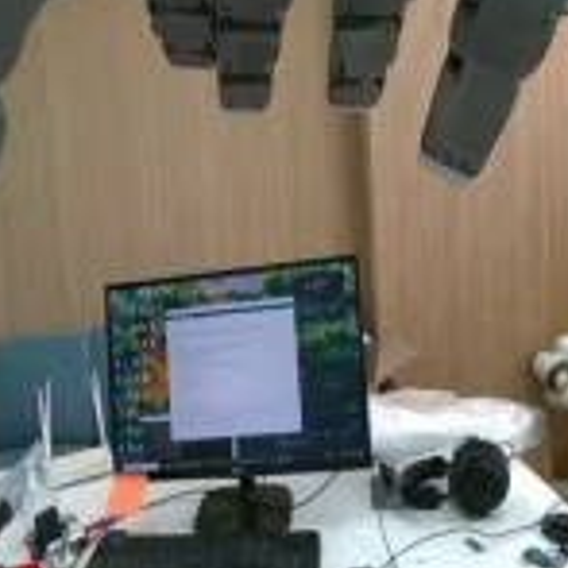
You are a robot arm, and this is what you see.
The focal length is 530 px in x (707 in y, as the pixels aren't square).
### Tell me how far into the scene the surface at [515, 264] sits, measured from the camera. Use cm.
266.0cm

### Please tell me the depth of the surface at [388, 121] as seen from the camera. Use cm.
256.1cm

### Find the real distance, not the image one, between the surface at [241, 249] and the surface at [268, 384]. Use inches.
66.5in

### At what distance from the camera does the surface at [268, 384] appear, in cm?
108.5cm

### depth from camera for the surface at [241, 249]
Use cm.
273.8cm

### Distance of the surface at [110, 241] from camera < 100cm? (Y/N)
N

